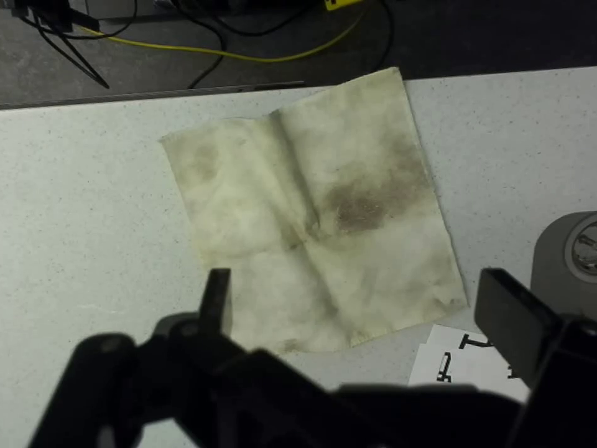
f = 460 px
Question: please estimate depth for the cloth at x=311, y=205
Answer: It's 50.4 centimeters away.

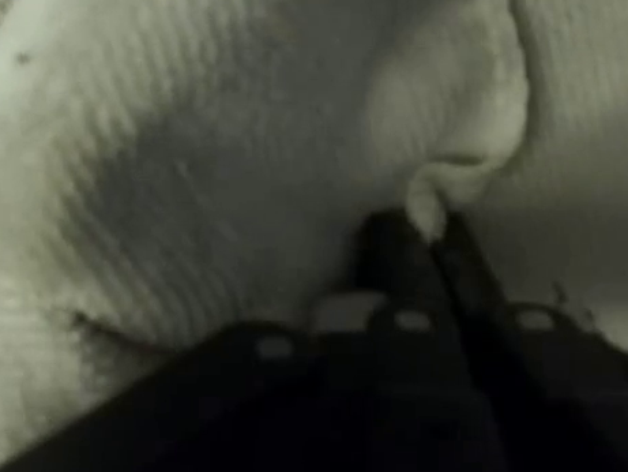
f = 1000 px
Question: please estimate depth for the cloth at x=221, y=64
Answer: It's 13.3 centimeters away.

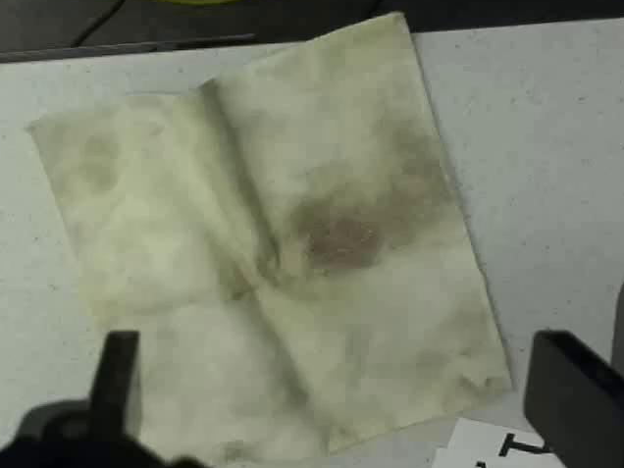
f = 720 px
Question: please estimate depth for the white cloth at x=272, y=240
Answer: It's 50.6 centimeters away.

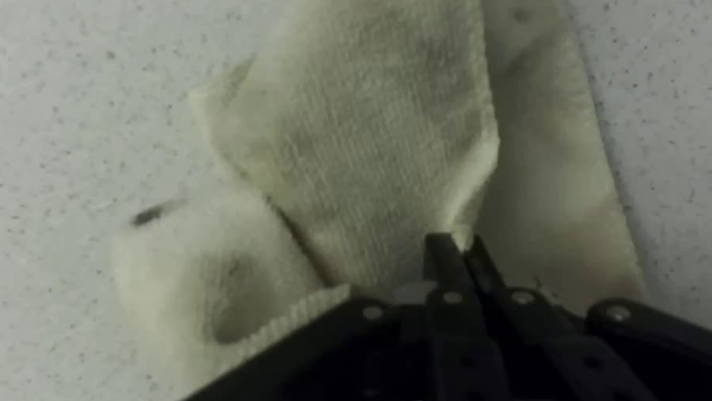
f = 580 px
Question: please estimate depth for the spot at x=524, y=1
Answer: It's 19.7 centimeters away.

